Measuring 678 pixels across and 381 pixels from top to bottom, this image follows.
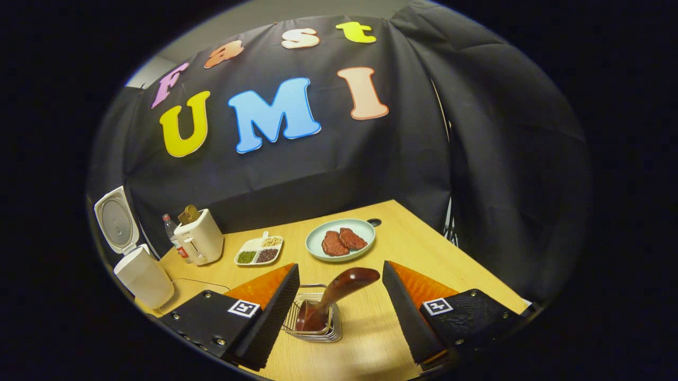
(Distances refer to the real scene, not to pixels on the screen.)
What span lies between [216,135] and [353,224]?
67.5cm

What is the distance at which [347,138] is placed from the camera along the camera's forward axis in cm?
63.3

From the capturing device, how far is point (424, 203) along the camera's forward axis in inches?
28.75

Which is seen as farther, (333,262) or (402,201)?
(402,201)

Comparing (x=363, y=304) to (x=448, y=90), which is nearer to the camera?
(x=363, y=304)

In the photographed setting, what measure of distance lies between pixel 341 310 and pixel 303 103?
0.739 metres

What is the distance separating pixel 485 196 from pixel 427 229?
0.389 m

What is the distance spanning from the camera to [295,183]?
644 millimetres

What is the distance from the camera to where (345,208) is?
0.692 metres

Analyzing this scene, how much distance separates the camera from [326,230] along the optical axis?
0.518 meters

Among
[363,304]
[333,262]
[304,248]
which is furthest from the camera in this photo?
[304,248]

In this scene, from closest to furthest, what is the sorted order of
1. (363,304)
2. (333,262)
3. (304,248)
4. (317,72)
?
1. (363,304)
2. (333,262)
3. (304,248)
4. (317,72)

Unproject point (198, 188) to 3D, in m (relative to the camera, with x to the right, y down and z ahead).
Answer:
(-0.638, -0.025, 0.574)

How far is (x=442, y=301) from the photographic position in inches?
2.44

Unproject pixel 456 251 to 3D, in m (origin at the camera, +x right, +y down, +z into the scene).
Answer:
(0.257, 0.146, 0.295)

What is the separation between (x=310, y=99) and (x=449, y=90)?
627mm

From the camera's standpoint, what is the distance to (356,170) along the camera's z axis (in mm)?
663

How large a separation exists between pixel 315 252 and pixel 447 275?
318 millimetres

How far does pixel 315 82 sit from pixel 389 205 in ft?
2.116

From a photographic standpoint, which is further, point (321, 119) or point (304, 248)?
point (321, 119)

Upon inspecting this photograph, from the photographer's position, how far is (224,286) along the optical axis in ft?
1.030

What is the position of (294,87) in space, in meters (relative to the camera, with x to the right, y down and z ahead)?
(-0.188, -0.496, 0.556)

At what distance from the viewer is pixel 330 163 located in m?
0.646
